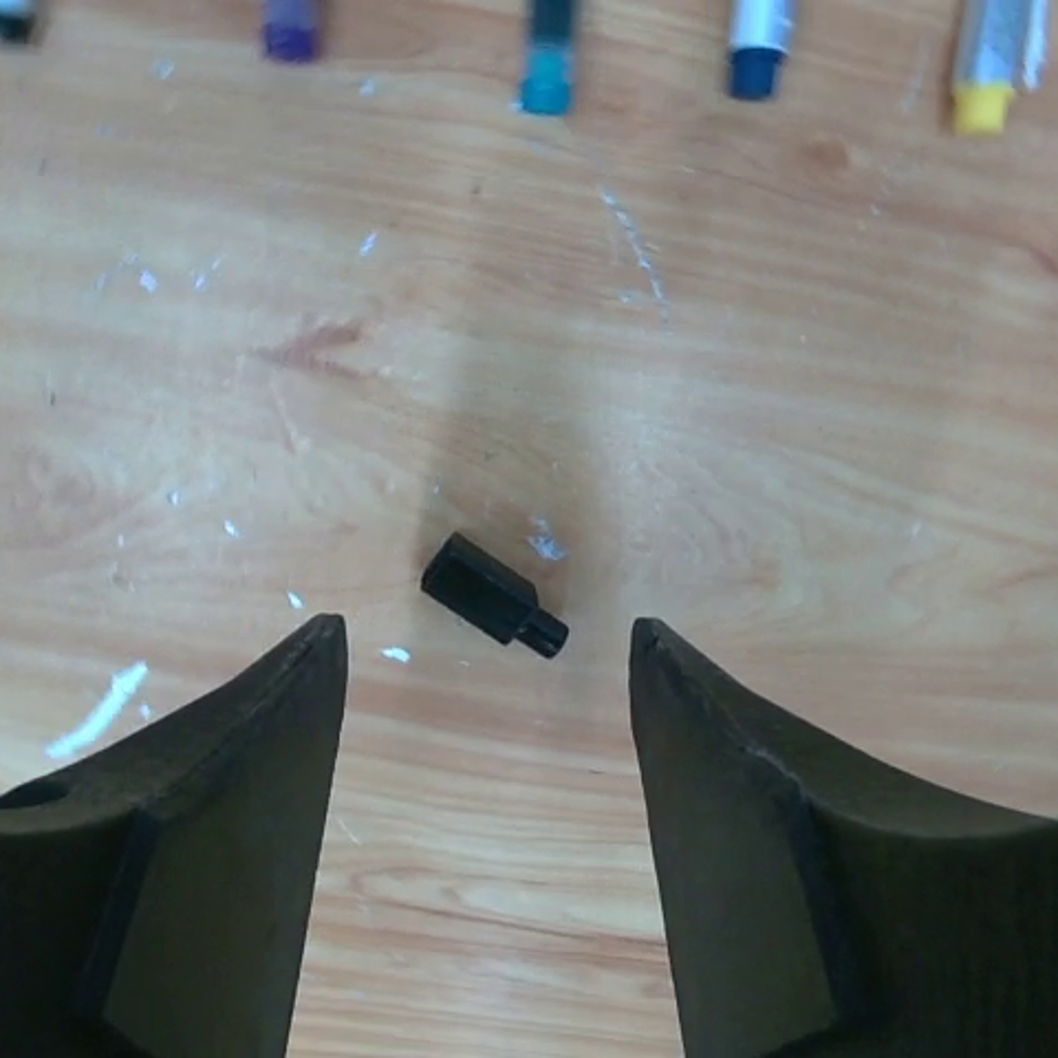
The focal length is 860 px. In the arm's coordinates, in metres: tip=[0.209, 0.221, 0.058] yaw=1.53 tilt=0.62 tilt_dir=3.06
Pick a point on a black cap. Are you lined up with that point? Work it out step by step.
Black cap: pixel (752, 65)
Spot straight below the gripper: (459, 575)
Error right in the image: about 0.057 m
Error up in the image: about 0.100 m
Image right, in the arm's axes = (cos(yaw), sin(yaw)) = (cos(1.53), sin(1.53)) = (0.041, 0.999)
Image up, in the arm's axes = (-sin(yaw), cos(yaw)) = (-0.999, 0.041)
Move = error right * image right + error up * image up = 0.057 * (0.041, 0.999) + 0.100 * (-0.999, 0.041) = (-0.098, 0.061) m
Goal = tip + move = (0.209, 0.221) + (-0.098, 0.061) = (0.111, 0.282) m
Distance to move = sqrt((-0.098)^2 + 0.061^2) = 0.115 m
Lined up (within 0.02 m)? 0.115 >= 0.02, so no
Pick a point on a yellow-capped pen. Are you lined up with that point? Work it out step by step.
Yellow-capped pen: pixel (981, 67)
Spot straight below the gripper: (459, 575)
Error right in the image: about 0.101 m
Error up in the image: about 0.100 m
Image right, in the arm's axes = (cos(yaw), sin(yaw)) = (cos(1.53), sin(1.53)) = (0.041, 0.999)
Image up, in the arm's axes = (-sin(yaw), cos(yaw)) = (-0.999, 0.041)
Move = error right * image right + error up * image up = 0.101 * (0.041, 0.999) + 0.100 * (-0.999, 0.041) = (-0.096, 0.105) m
Goal = tip + move = (0.209, 0.221) + (-0.096, 0.105) = (0.113, 0.326) m
Distance to move = sqrt((-0.096)^2 + 0.105^2) = 0.142 m
Lined up (within 0.02 m)? 0.142 >= 0.02, so no
